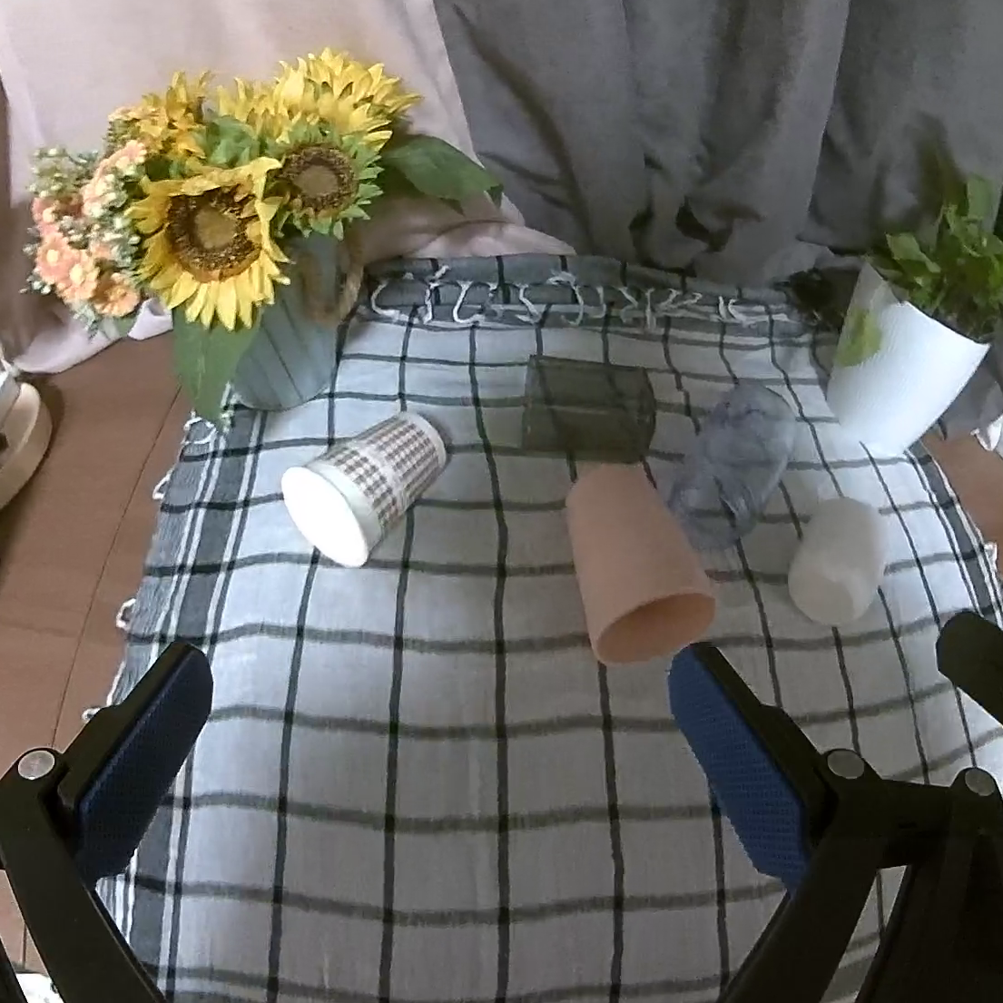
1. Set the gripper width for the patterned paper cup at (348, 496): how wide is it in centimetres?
About 6 centimetres.
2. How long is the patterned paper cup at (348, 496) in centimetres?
About 11 centimetres.
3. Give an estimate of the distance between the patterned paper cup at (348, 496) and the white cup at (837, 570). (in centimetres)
About 31 centimetres.
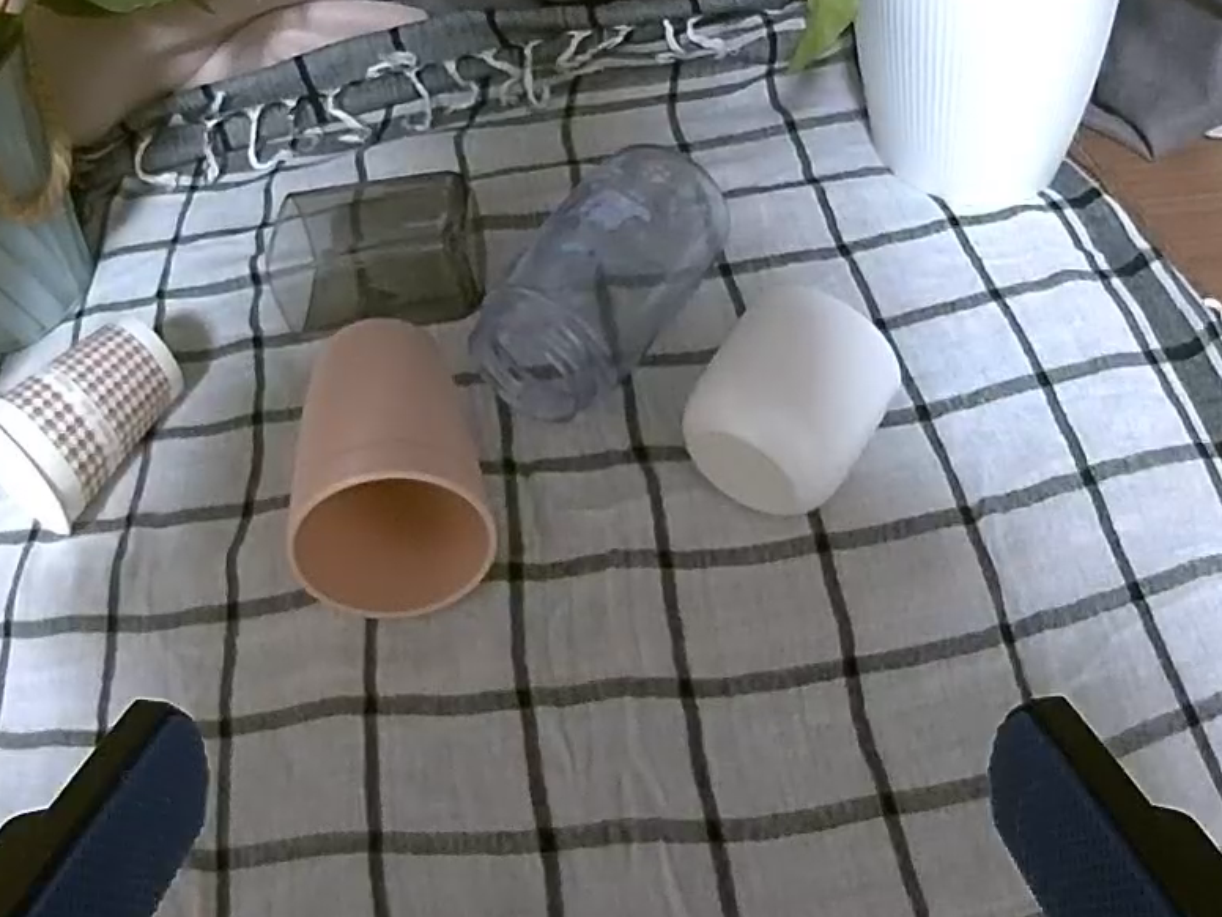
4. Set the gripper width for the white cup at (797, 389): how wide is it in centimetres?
About 6 centimetres.
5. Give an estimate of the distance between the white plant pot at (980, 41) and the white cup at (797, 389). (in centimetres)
About 20 centimetres.
